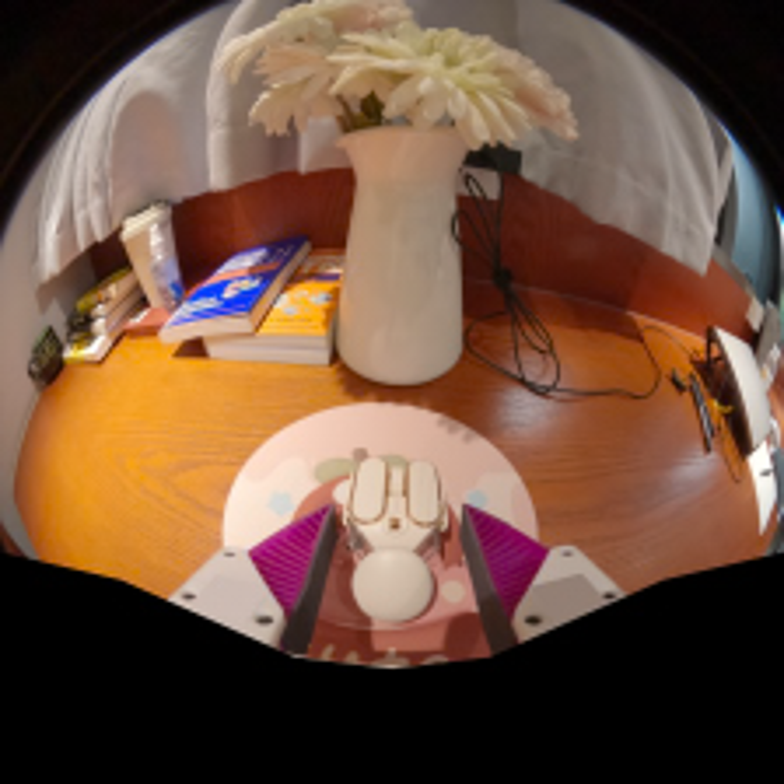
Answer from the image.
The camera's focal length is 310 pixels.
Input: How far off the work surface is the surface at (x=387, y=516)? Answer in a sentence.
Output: It's 36 millimetres up.
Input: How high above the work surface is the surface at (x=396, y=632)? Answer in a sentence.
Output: It's 15 millimetres up.
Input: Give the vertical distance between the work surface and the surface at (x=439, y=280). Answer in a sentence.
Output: It's 99 millimetres up.
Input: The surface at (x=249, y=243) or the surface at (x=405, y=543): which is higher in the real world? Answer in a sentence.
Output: The surface at (x=249, y=243) is higher.
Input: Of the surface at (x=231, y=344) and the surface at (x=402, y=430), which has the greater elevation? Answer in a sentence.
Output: It's the surface at (x=231, y=344).
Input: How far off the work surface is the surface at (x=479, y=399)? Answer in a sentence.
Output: It's 0 millimetres up.
